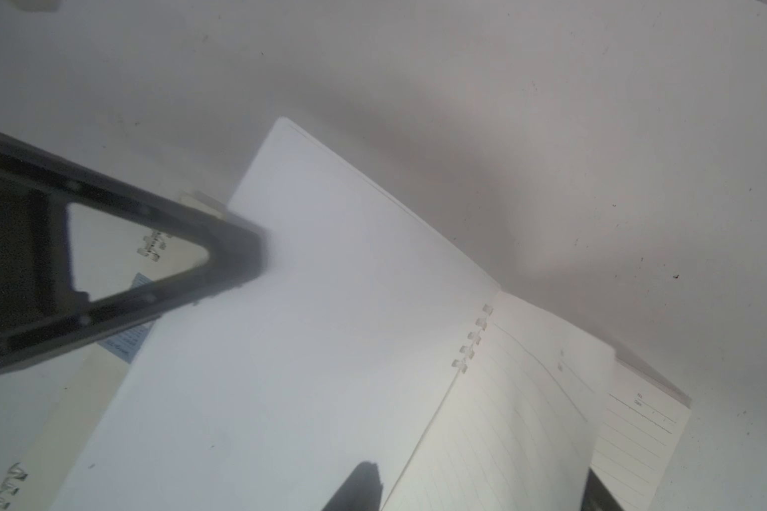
If the arm picks up the lined page at (643, 423) and sets it down on the larger notebook at (311, 388), is its sideways motion in the image rightward?
Answer: no
In a left-right flipped copy of this picture, which side would the lined page at (643, 423) be on relative to the larger notebook at (311, 388), left or right?
Answer: left
